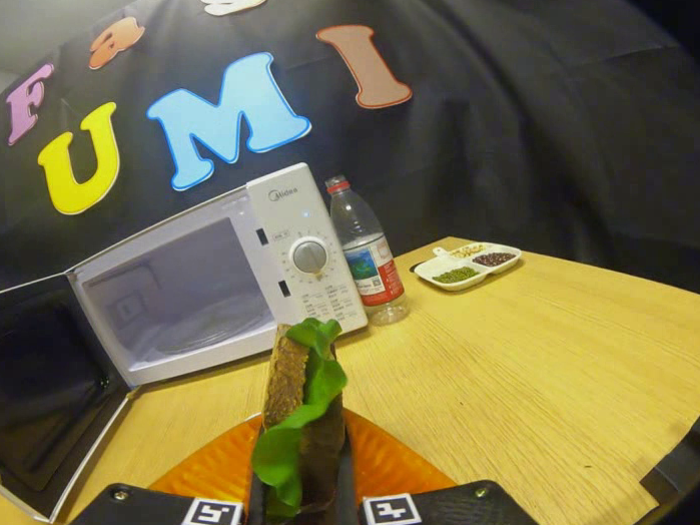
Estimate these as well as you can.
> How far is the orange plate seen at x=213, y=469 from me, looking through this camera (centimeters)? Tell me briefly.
Around 8 cm.
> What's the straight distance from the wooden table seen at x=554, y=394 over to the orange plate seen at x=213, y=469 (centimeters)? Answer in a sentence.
It comes to 23 cm.
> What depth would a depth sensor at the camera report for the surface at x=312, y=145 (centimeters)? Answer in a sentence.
I'd say 67 cm.
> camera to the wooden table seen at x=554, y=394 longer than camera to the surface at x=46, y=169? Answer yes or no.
No.
